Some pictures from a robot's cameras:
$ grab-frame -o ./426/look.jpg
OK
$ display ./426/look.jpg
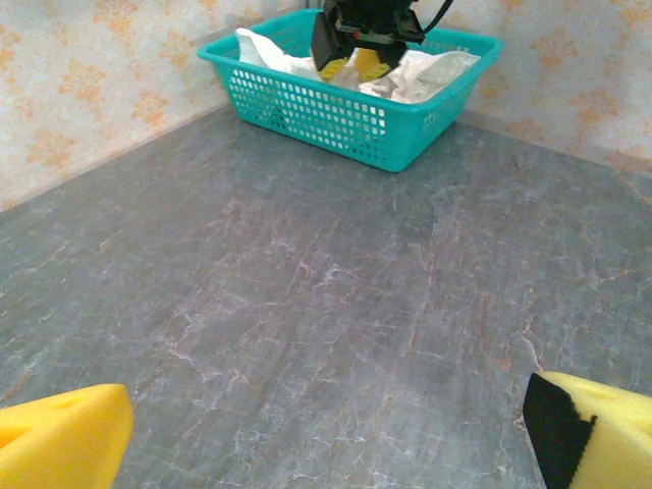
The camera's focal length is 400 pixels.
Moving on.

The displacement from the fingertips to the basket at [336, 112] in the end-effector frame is 1.1 cm right, 0.9 cm up and 41.5 cm forward.
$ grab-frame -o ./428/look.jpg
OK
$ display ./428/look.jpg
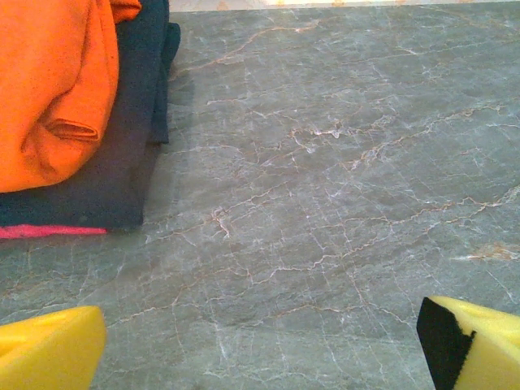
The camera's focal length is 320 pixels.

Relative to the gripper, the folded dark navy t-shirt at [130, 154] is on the left.
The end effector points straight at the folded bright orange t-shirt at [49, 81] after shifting 10.1 cm left and 5.5 cm up.
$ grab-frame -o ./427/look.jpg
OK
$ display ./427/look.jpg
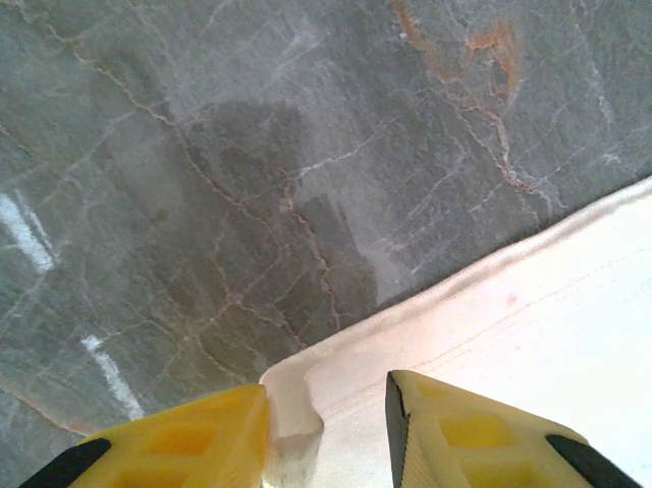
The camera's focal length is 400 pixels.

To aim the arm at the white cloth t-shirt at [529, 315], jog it 6.0 cm right and 0.2 cm up.
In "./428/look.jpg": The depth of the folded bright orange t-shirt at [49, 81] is 15.1 cm.
